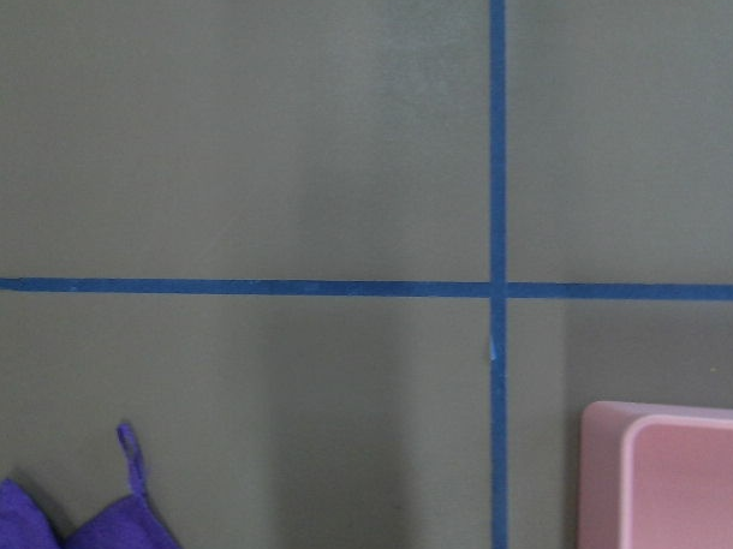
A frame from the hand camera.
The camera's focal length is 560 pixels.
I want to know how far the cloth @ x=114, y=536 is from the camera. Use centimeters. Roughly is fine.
37 cm
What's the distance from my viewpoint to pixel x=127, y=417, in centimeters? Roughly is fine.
38 cm
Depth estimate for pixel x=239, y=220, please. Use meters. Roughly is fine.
0.38 m
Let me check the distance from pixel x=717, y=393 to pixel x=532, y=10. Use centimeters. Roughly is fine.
27 cm
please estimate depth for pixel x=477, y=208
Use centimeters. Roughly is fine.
36 cm
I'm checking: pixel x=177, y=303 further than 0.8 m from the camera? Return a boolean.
False
